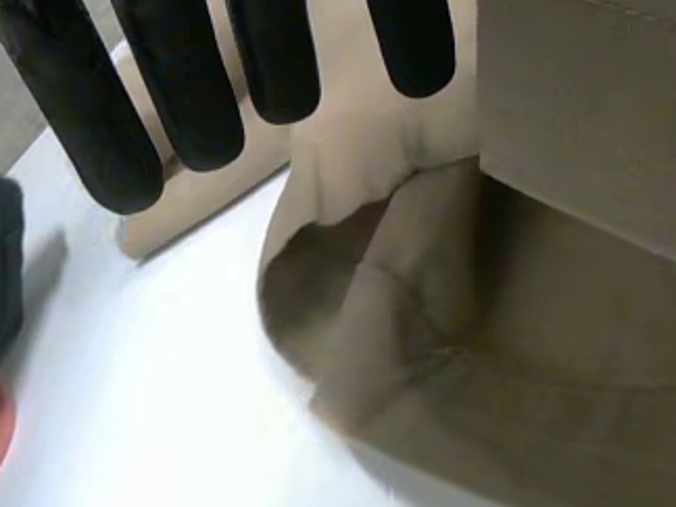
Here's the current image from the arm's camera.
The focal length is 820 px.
The surface at (288, 336) vs the surface at (53, 503): is the first one nearer the camera? Write 1 for yes and 0 for no.
Answer:
1
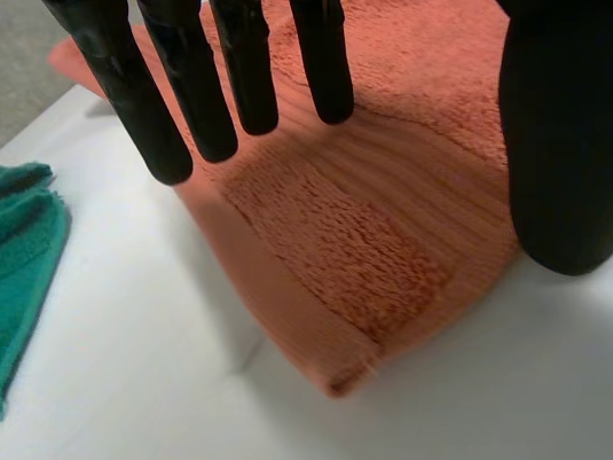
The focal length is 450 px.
The surface at (177, 445) vs the surface at (167, 350): is the first one nearer the camera? Write 1 for yes and 0 for no.
Answer:
1
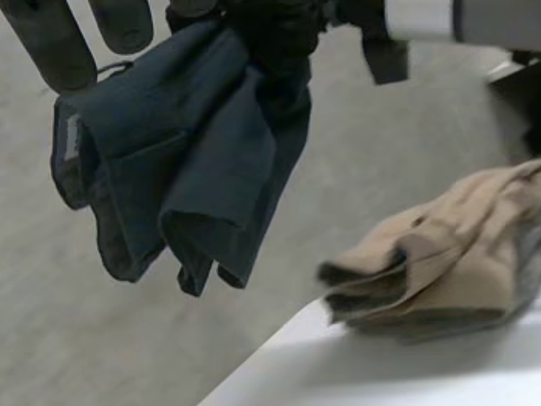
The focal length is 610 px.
The surface at (455, 82) vs the surface at (305, 198): is the first one nearer the camera? Write 1 for yes and 0 for no.
Answer:
0
